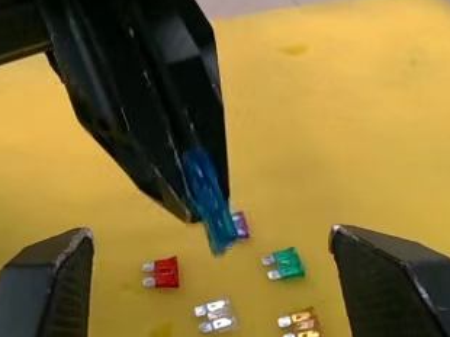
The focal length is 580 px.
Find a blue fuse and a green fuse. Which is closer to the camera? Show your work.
Blue fuse: at (212, 208), depth ~ 10.7 cm
Green fuse: at (286, 259), depth ~ 30.5 cm
Compare the depths: 10.7 < 30.5
Closer: blue fuse
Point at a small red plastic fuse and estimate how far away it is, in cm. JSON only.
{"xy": [164, 269], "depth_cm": 30.2}
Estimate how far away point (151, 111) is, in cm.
11.7
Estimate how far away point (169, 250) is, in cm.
31.4
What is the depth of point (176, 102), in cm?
11.6
